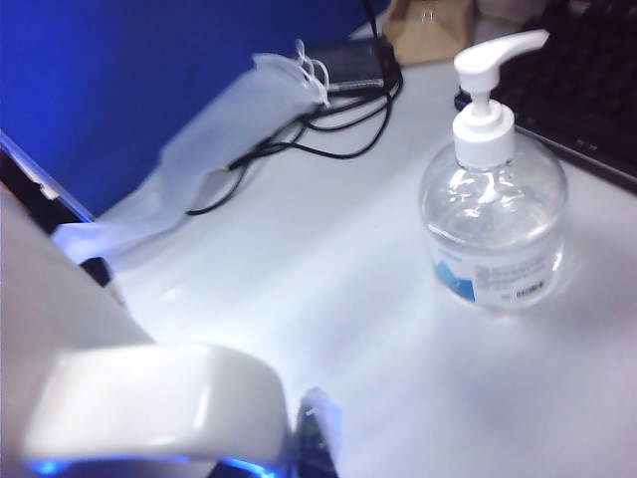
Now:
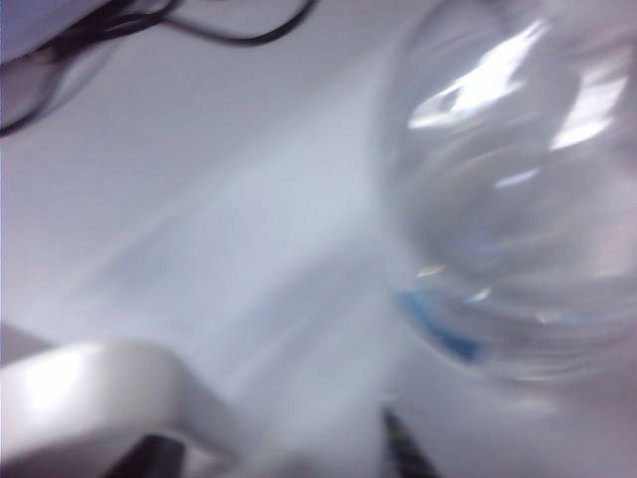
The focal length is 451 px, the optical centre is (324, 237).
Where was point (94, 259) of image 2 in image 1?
[272, 272]
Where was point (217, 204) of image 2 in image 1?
[336, 242]
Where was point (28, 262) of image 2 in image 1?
[234, 276]
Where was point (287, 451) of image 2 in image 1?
[383, 349]
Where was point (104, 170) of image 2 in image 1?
[270, 228]
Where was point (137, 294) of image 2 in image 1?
[298, 287]
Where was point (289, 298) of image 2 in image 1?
[379, 284]
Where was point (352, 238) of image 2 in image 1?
[411, 254]
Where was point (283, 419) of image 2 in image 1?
[380, 336]
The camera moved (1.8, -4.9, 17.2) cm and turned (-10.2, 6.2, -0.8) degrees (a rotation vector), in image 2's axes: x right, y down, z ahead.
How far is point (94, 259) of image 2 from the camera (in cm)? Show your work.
Match in image 1: (272, 272)
Lens distortion: small
Corrected for the turn = (272, 272) rotated by (10.2, -6.2, 0.8) degrees = (221, 190)
Disparity in x = 221 − 94 = 127 px
Pixels from centre = 221 − 324 = -103 px
Depth = (focal length × move right − pixels from centre × move ahead) ÷ disparity = (451 × 1.8 − (-103) × 17.2) ÷ 127 = (811.8 − (-1771.6)) ÷ 127 = 2583.4 ÷ 127 = 20.3 cm
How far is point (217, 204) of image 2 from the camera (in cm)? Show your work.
Match in image 1: (336, 242)
Lens distortion: small
Corrected for the turn = (336, 242) rotated by (10.2, -6.2, 0.8) degrees = (287, 161)
Disparity in x = 287 − 217 = 70 px
Pixels from centre = 287 − 324 = -37 px
Depth = (focal length × move right − pixels from centre × move ahead) ÷ disparity = (451 × 1.8 − (-37) × 17.2) ÷ 70 = (811.8 − (-636.4)) ÷ 70 = 1448.2 ÷ 70 = 20.7 cm
